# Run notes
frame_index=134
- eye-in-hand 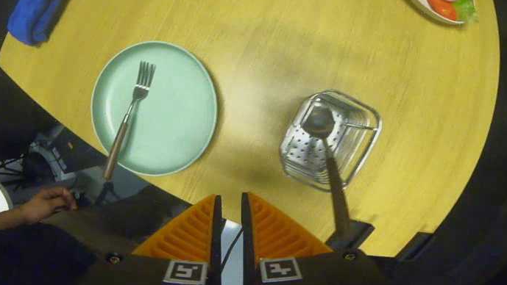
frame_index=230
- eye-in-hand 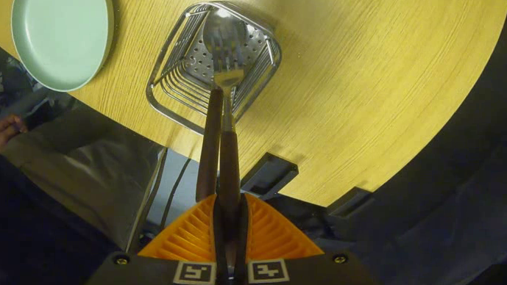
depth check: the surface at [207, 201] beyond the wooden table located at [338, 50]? no
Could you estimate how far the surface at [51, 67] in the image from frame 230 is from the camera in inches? approx. 9.7 in
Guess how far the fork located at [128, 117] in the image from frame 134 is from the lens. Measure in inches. approx. 12.1 in
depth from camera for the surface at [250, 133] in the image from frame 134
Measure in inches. approx. 12.7 in
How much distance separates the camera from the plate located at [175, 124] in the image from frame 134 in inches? approx. 12.7 in
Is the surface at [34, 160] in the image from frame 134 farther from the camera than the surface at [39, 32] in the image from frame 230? yes
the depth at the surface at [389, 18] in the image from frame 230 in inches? approx. 7.9 in
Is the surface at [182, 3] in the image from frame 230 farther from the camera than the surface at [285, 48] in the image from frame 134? no
